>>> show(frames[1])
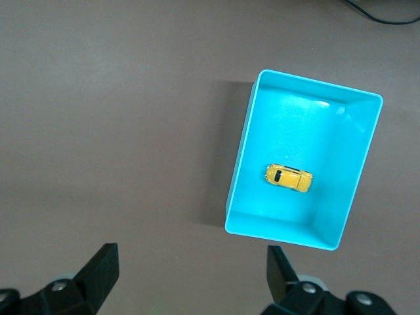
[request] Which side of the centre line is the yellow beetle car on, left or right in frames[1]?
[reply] Right
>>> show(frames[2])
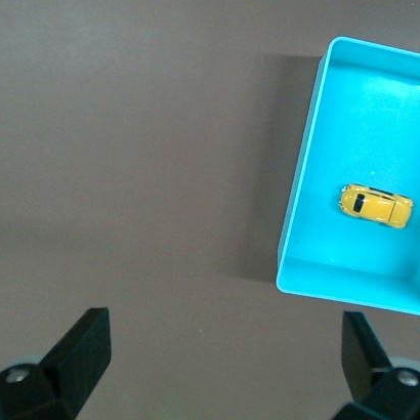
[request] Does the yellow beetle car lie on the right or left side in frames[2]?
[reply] Right
